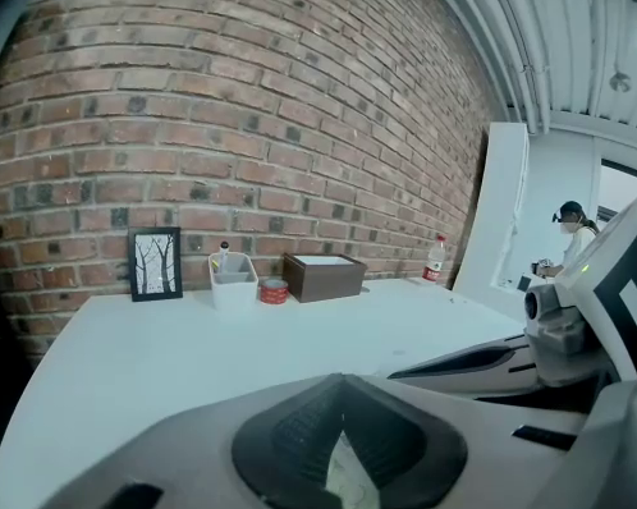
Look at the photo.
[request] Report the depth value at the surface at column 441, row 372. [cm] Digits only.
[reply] 8.8
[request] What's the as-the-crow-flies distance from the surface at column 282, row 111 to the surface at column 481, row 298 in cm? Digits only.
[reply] 144.7
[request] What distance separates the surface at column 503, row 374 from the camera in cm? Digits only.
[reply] 5.5
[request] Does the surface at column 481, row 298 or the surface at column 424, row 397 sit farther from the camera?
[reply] surface at column 481, row 298
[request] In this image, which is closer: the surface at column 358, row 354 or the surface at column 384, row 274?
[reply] surface at column 358, row 354
